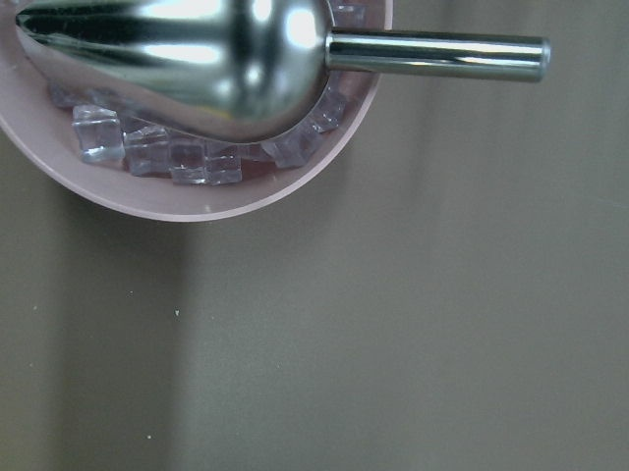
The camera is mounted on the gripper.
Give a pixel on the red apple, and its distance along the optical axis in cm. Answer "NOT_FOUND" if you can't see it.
NOT_FOUND
Point to the steel scoop, then give the depth in cm. Answer "NOT_FOUND" if you can't see it.
(198, 59), 21cm
The spot at pixel (583, 254) — depth? Roughly is fine.
Looks like 34cm.
